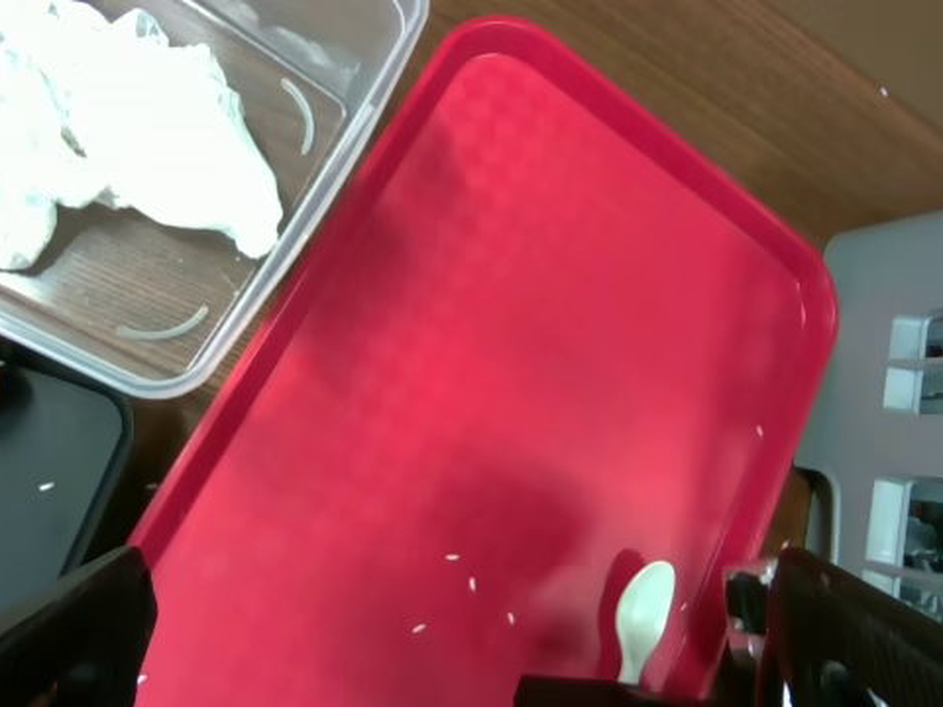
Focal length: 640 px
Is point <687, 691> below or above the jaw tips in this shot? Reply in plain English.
In the shot, point <687, 691> is below the jaw tips.

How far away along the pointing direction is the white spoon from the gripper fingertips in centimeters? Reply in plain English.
18.3 centimetres from the fingertips.

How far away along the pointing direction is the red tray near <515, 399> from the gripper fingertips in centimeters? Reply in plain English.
22.3 centimetres from the fingertips.

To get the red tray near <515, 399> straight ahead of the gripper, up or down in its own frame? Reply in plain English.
It's down in the gripper's frame.

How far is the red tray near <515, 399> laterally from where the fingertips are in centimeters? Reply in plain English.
Close to 2.6 centimetres right.

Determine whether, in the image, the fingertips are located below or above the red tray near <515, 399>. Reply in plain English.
The fingertips appear below the red tray near <515, 399> in the image.

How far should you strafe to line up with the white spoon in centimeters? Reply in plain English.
My estimate is 9.9 centimetres right.

